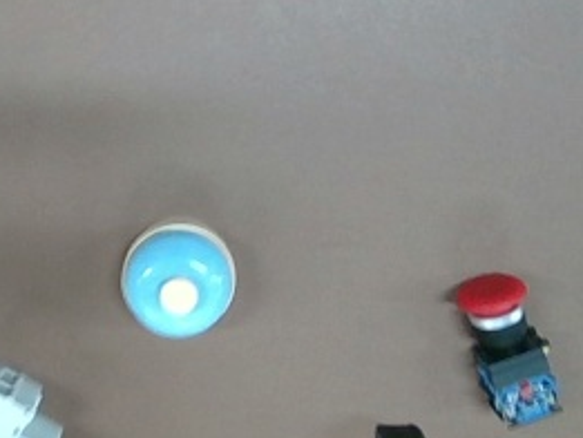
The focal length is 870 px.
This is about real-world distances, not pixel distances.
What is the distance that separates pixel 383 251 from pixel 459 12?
0.140 metres

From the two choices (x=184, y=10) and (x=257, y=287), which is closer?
(x=184, y=10)

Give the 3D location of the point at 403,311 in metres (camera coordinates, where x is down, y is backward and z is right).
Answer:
(0.052, -0.519, 0.062)

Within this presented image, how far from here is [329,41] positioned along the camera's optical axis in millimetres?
477

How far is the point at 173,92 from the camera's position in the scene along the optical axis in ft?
1.554

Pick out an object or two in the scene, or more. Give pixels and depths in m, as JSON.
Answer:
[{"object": "blue bell", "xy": [179, 280], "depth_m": 0.461}, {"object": "red push button", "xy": [503, 347], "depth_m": 0.502}]

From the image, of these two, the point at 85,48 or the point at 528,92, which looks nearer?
the point at 85,48

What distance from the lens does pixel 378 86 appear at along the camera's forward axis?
0.486 meters

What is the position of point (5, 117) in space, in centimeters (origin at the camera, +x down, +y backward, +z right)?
(-5.6, -46.5, -16.0)

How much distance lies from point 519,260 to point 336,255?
105mm

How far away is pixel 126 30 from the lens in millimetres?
462

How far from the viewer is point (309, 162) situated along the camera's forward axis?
1.614ft

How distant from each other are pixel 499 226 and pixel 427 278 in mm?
50

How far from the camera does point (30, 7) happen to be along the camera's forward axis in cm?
45.3

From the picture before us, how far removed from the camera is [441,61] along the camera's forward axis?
1.599 ft

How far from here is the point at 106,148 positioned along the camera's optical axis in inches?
18.75

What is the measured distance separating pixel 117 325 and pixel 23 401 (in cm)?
6.7

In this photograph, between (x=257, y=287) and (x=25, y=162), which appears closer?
(x=25, y=162)
